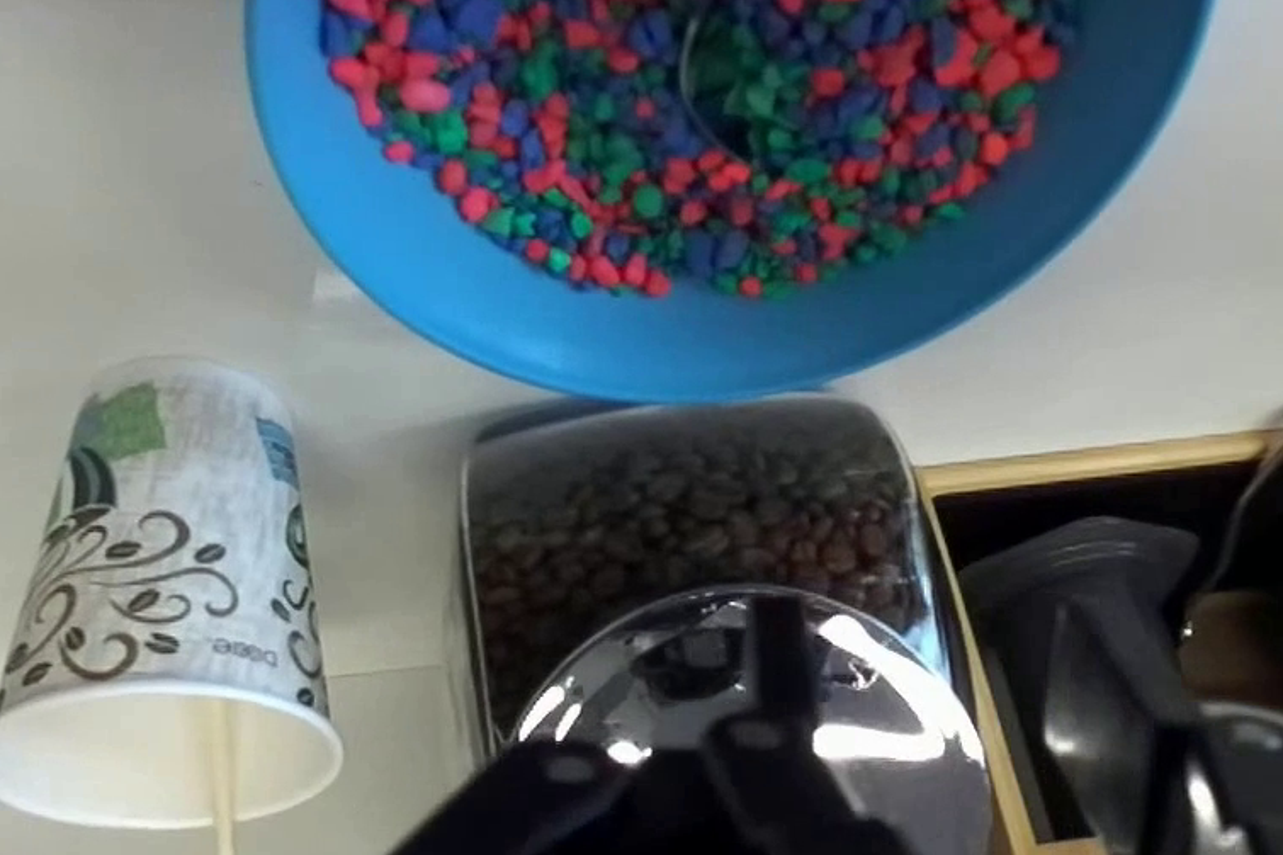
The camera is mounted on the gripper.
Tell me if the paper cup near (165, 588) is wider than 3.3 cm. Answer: yes
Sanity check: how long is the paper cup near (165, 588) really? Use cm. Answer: I'd put the paper cup near (165, 588) at 13.2 cm.
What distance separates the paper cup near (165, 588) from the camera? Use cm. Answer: 31.8 cm or so.
